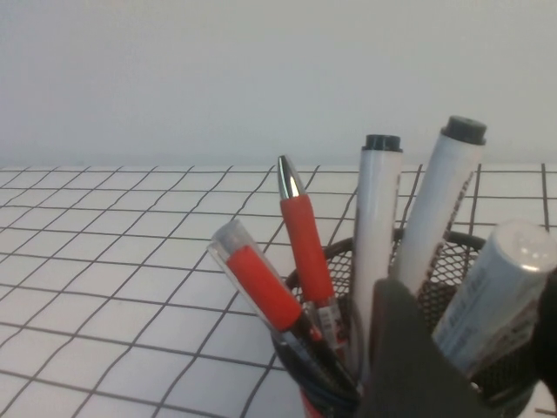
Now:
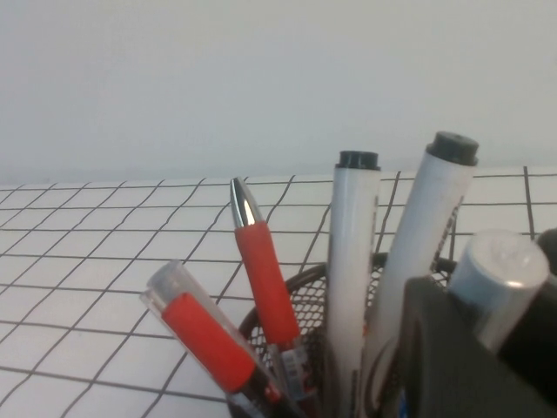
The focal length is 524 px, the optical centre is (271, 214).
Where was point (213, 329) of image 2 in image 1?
[269, 277]
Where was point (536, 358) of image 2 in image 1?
on the gripper
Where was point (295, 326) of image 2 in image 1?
[330, 287]
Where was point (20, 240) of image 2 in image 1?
[58, 218]
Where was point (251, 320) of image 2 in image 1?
[292, 280]
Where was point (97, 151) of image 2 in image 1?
[131, 137]
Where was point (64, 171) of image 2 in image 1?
[99, 154]
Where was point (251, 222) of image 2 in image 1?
[295, 194]
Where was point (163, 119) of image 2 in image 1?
[195, 108]
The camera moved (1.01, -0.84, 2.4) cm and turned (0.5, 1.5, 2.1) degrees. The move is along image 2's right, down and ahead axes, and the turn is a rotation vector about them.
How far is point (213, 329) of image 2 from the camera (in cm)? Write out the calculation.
In image 1: (269, 277)
Lens distortion: small
With the camera's turn undone = (269, 277) rotated by (-0.5, -1.5, -2.1) degrees = (258, 282)
Disparity in y = 282 - 329 = -47 px
Pixels from centre = 282 - 214 = 68 px
Depth = (focal length * move down - pixels from centre * move ahead) / disparity = (524 * (-0.84) - 68 * 2.4) / (-47) = (-440.16 - 163.2) / (-47) = -603.36 / (-47) = 12.8 cm
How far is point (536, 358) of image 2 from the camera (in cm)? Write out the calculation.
In image 1: it moves with the camera, so can't triangulate
Depth by eye: about 10.6 cm
